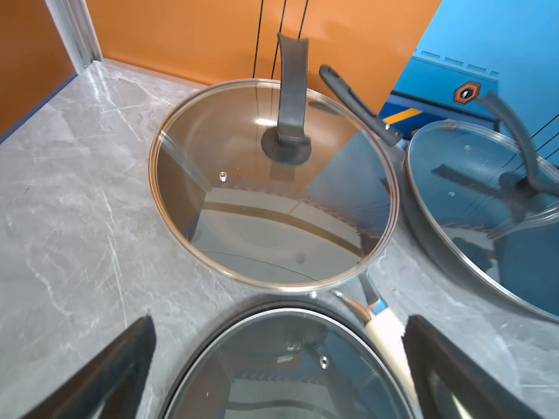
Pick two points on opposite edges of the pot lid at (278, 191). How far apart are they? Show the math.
Real size ≈ 30.2 cm
Edge pixels: (206, 89), (341, 280)
Apparent size = √((341 − 206)² + (280 − 89)²) = 234 px
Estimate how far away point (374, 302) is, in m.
0.245
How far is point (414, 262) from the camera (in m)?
0.387
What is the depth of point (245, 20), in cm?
46.1
